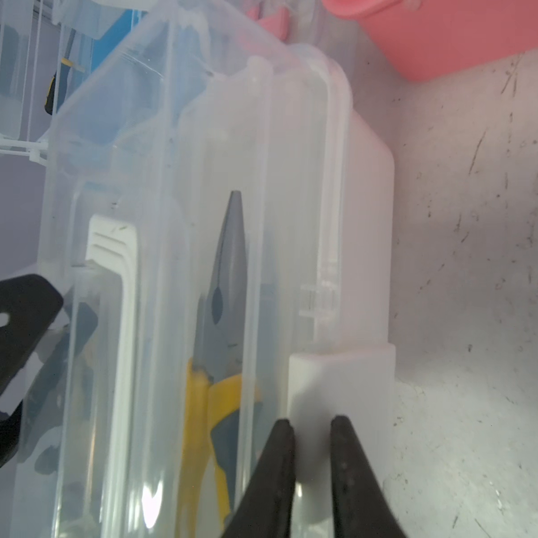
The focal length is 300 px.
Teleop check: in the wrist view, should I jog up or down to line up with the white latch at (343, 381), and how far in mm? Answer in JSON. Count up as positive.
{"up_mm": 14}
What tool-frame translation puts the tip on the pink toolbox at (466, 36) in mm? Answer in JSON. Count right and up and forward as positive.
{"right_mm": 67, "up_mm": 112, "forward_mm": 97}
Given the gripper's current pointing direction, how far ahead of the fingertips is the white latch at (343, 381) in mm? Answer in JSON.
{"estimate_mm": 8}
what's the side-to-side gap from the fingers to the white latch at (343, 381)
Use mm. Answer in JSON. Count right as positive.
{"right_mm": 10}
